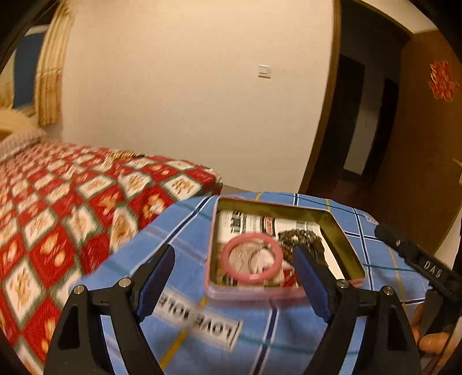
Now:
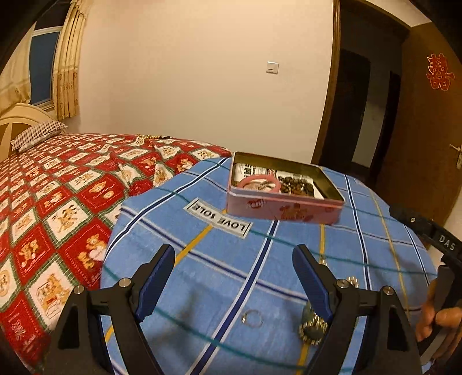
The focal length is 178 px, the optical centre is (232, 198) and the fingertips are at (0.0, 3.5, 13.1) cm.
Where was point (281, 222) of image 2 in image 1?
[281, 313]
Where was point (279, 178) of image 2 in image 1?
[280, 236]
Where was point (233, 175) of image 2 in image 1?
[216, 232]
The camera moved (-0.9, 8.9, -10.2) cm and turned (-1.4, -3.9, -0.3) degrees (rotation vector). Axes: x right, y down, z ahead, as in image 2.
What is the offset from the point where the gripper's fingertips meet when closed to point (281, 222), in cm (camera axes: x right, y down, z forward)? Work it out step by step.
In image 1: (281, 313)
Lens distortion: too large to triangulate
Estimated depth ≈ 26.4 cm
Right of the camera ≈ 7.4 cm
Down from the camera ≈ 3.7 cm
From the fingertips = (right, down, depth) − fingertips = (7.4, 3.7, 26.4) − (0.0, 3.5, 13.1) = (7.4, 0.2, 13.3) cm
Between the fingers? no
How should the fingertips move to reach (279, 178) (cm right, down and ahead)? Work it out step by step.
In image 1: (280, 236)
Lens distortion: small
Without the rotation = (280, 236) rotated by (1.4, 3.9, 0.3) degrees = (293, 233)
Parallax in y = 233 − 178 = 55 px
Pixels from centre = 233 − 198 = 35 px
Depth = (focal length × move down − pixels from centre × move ahead) ÷ parallax = (178 × 8.9 − 35 × (-10.2)) ÷ 55 = (1584.2 − (-357)) ÷ 55 = 1941.2 ÷ 55 = 35.3 cm
Right of the camera ≈ 9.6 cm
Down from the camera ≈ -4.2 cm
From the fingertips = (right, down, depth) − fingertips = (9.6, -4.2, 35.3) − (0.0, 3.5, 13.1) = (9.6, -7.7, 22.2) cm
Between the fingers? no
